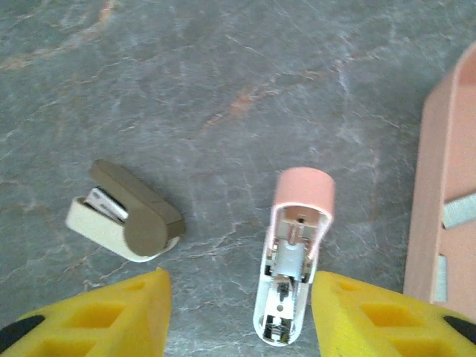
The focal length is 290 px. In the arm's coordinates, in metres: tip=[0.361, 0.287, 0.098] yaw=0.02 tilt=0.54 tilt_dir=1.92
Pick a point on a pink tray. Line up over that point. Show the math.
Pink tray: at (446, 149)
Where the gripper would land: (262, 251)
Gap right in the image ≈ 0.078 m
Gap up in the image ≈ 0.047 m
Image right, in the arm's axes = (cos(yaw), sin(yaw)) = (cos(0.02), sin(0.02)) = (1.000, 0.020)
Image up, in the arm's axes = (-sin(yaw), cos(yaw)) = (-0.020, 1.000)
Move = gap right * image right + gap up * image up = 0.078 * (1.000, 0.020) + 0.047 * (-0.020, 1.000) = (0.077, 0.049) m
Goal = tip + move = (0.361, 0.287) + (0.077, 0.049) = (0.438, 0.336) m
Length of the move = sqrt(0.077^2 + 0.049^2) = 0.091 m
Lined up before the move (within 0.02 m)? 0.091 >= 0.02, so no
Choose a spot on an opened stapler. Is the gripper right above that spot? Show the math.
Opened stapler: at (294, 253)
Where the gripper would land: (262, 251)
Gap right in the image ≈ 0.015 m
Gap up in the image ≈ 0.000 m
Image right, in the arm's axes = (cos(yaw), sin(yaw)) = (cos(0.02), sin(0.02)) = (1.000, 0.020)
Image up, in the arm's axes = (-sin(yaw), cos(yaw)) = (-0.020, 1.000)
Move = gap right * image right + gap up * image up = 0.015 * (1.000, 0.020) + 0.000 * (-0.020, 1.000) = (0.015, 0.000) m
Goal = tip + move = (0.361, 0.287) + (0.015, 0.000) = (0.376, 0.287) m
Length of the move = sqrt(0.015^2 + 0.000^2) = 0.015 m
Lined up (within 0.02 m)? 0.015 < 0.02, so yes
